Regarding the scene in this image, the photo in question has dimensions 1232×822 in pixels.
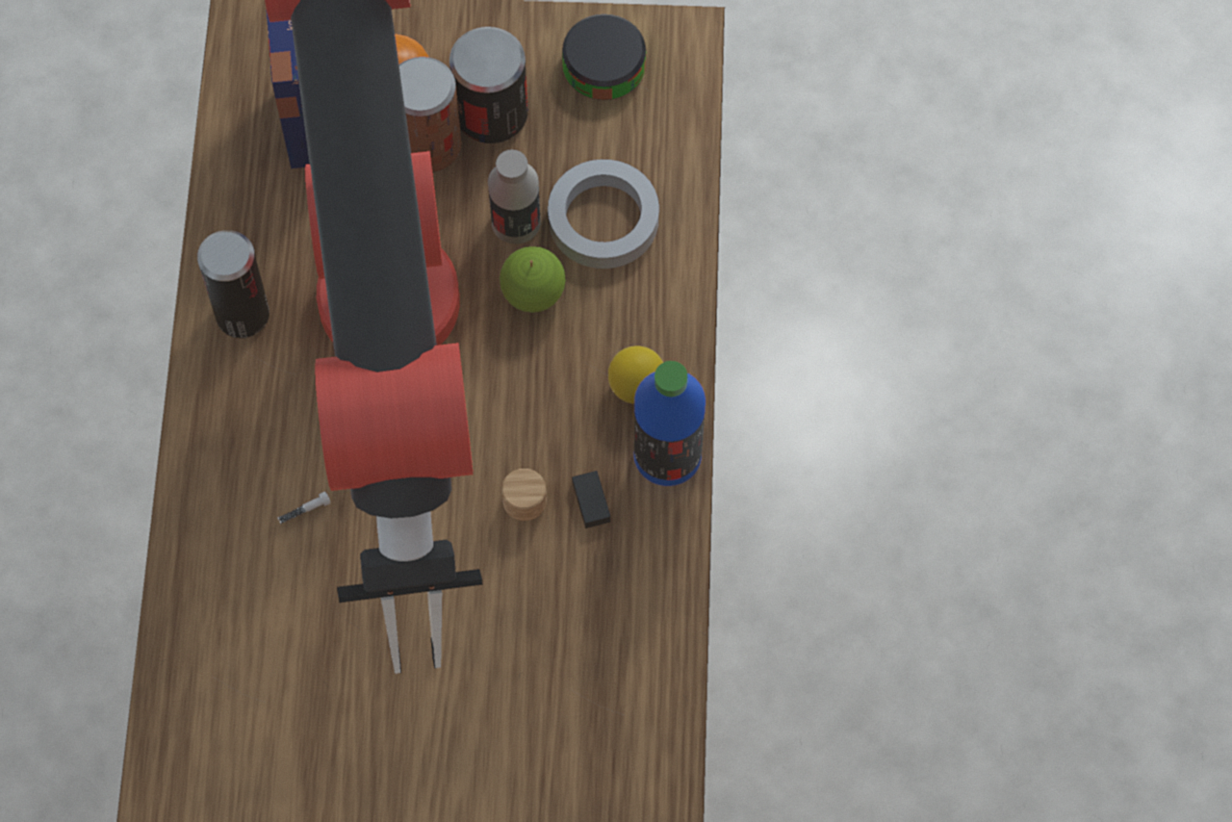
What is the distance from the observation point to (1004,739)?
3.266 meters

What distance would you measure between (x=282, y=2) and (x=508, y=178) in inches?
18.78

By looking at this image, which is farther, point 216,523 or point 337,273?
point 216,523

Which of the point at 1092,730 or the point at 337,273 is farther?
the point at 1092,730

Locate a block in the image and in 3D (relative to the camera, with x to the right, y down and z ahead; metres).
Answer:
(591, 499), at (-0.023, 0.083, 2.600)

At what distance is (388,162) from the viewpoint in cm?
217.1

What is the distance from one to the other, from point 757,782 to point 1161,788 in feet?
1.560

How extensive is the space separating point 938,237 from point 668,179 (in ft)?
2.827

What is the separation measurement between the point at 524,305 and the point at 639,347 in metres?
0.124

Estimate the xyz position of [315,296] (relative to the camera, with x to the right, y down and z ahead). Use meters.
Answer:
(-0.296, -0.112, 2.702)

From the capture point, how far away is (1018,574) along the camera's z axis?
3.350m

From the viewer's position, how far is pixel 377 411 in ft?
7.012

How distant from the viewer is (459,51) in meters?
2.687

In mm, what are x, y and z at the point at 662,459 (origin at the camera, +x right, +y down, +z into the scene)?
(44, 45, 2562)

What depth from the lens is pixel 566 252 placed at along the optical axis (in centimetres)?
271.4

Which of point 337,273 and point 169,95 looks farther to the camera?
point 169,95

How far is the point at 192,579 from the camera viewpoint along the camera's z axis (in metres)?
2.582

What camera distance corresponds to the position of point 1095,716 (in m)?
3.277
